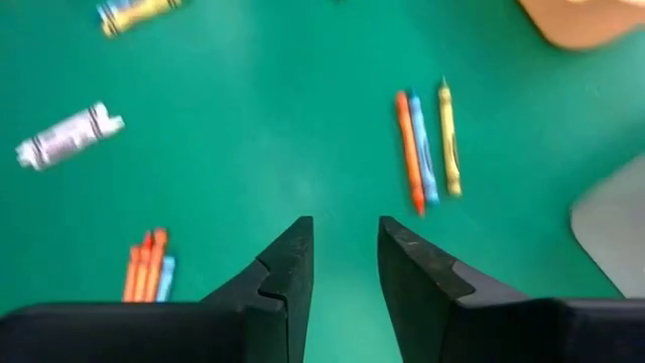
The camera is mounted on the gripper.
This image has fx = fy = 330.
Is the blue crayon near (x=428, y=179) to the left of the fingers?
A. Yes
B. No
B
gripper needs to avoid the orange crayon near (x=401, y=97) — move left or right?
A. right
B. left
B
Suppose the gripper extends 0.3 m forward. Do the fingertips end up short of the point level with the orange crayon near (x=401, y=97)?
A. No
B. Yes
A
